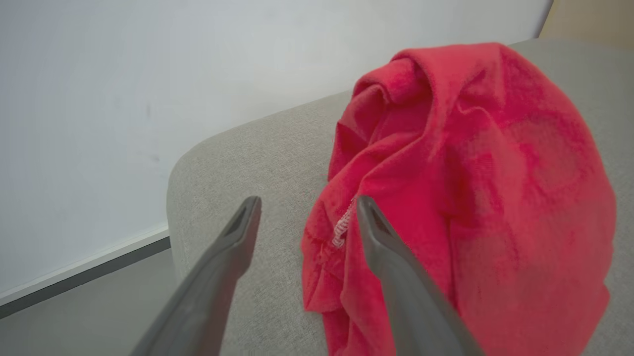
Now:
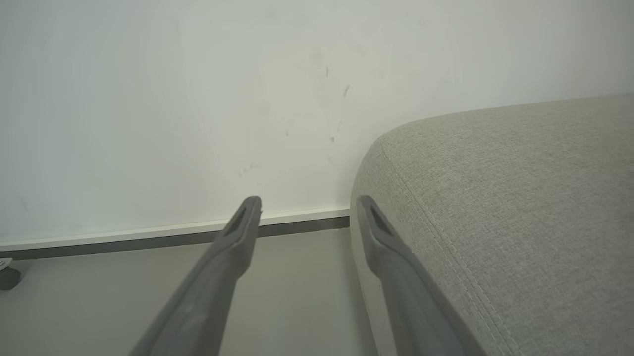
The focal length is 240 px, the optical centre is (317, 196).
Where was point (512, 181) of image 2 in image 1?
[265, 189]
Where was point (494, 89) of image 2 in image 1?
[317, 71]
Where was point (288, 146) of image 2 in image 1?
[128, 158]
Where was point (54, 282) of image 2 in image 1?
out of view
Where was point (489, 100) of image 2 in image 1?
[316, 81]
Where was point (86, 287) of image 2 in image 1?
out of view
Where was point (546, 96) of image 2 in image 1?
[364, 70]
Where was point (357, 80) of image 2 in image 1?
[177, 81]
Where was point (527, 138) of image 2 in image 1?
[294, 140]
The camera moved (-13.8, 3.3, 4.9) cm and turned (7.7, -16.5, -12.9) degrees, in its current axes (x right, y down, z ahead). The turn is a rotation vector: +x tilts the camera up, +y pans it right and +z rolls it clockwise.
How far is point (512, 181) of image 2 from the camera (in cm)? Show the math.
Same point in image 1: (265, 189)
Lens distortion: small
With the camera's turn undone = (265, 189) rotated by (-7.7, 16.5, 12.9) degrees = (334, 218)
Shift in x = 334 − 512 = -178 px
Pixels from centre = 334 − 317 = 17 px
Depth = (focal length × move right − pixels from centre × move ahead) ÷ shift = (240 × (-13.8) − 17 × 4.9) ÷ (-178) = (-3312 − 83.3) ÷ (-178) = -3395.3 ÷ (-178) = 19.1 cm
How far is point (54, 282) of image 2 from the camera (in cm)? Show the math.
Same point in image 1: out of view, so can't triangulate
Depth ≈ 56.0 cm
